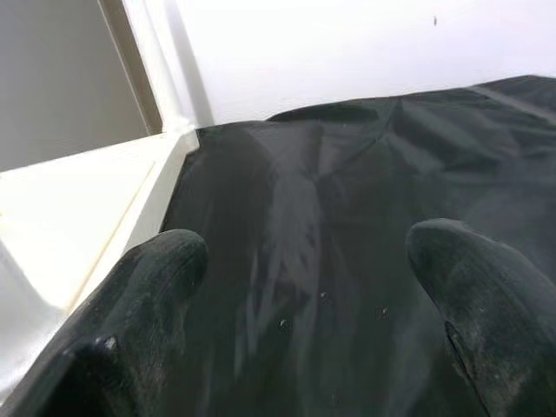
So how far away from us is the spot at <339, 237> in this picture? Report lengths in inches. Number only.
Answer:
9.8
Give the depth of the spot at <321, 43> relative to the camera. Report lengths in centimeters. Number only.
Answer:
52.8
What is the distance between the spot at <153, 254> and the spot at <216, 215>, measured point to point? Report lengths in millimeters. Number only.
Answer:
231
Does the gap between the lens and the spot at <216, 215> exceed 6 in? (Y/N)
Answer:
Y
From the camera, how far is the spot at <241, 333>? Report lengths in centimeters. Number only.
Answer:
18.9
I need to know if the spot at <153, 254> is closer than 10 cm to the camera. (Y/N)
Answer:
Y
